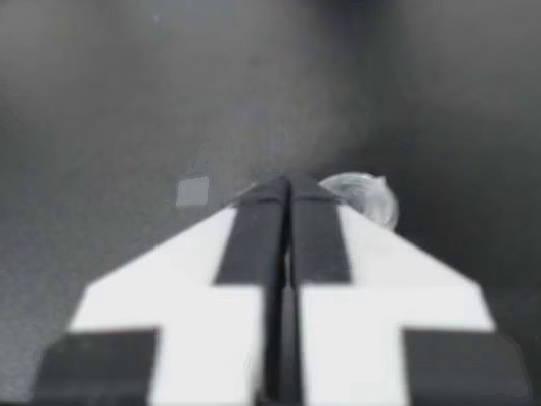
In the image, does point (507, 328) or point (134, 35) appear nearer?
point (507, 328)

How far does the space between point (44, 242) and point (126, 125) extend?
102 millimetres

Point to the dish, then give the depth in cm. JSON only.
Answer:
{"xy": [365, 193], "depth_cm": 34.7}

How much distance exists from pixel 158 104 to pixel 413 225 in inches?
8.08

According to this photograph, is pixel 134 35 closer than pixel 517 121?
No

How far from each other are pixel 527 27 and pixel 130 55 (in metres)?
0.28

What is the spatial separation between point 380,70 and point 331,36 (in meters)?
0.06

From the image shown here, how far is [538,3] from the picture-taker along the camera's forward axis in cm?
43.6

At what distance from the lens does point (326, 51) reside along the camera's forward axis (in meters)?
0.45

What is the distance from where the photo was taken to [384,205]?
13.65 inches

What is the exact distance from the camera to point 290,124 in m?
0.41

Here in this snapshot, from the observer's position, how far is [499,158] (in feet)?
1.17

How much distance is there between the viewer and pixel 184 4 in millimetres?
530

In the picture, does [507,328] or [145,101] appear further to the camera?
[145,101]

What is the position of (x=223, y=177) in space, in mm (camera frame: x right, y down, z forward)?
(-28, -15, 390)

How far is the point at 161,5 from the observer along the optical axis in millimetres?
537

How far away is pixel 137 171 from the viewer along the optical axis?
410 mm

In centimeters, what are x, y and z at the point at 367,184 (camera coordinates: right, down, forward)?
(5.2, -1.0, 35.1)
